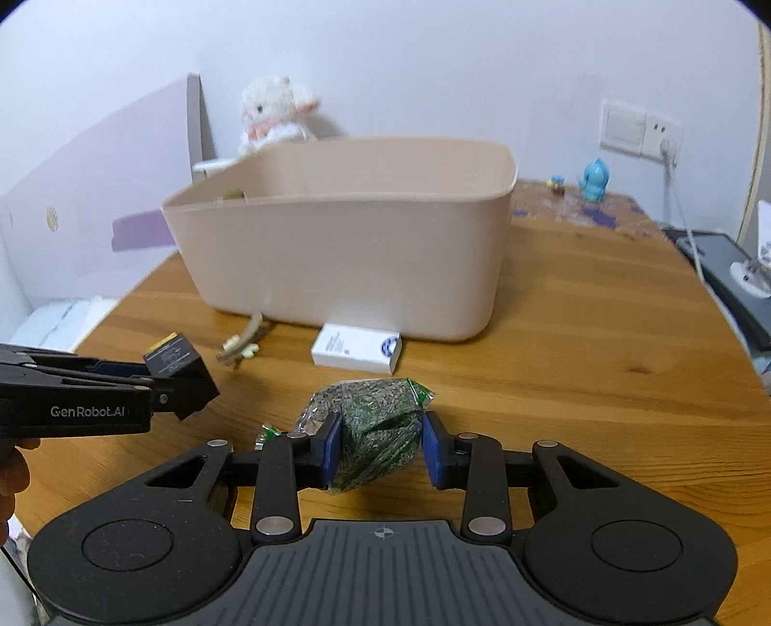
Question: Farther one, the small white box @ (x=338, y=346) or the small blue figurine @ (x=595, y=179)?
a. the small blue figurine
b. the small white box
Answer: a

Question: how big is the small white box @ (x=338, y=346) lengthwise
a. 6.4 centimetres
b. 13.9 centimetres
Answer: a

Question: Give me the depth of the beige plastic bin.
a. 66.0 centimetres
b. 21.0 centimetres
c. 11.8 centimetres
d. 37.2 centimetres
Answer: b

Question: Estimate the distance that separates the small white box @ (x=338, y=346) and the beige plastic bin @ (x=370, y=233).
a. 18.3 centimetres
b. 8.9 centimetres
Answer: b

